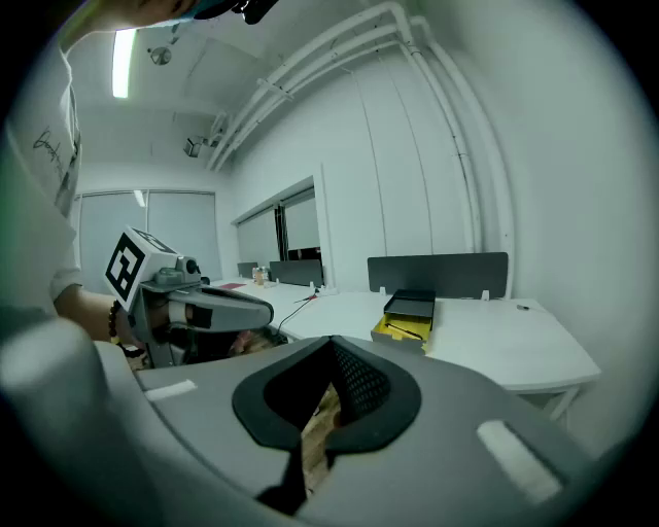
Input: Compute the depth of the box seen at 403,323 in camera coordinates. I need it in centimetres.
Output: 59.4 centimetres
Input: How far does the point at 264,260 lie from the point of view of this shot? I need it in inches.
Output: 87.3 inches
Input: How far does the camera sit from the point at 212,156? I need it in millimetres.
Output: 1884 millimetres
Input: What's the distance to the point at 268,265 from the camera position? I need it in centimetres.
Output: 216.3 centimetres
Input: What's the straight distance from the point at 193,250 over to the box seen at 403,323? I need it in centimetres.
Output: 302.8 centimetres
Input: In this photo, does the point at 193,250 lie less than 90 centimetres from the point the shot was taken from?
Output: Nope
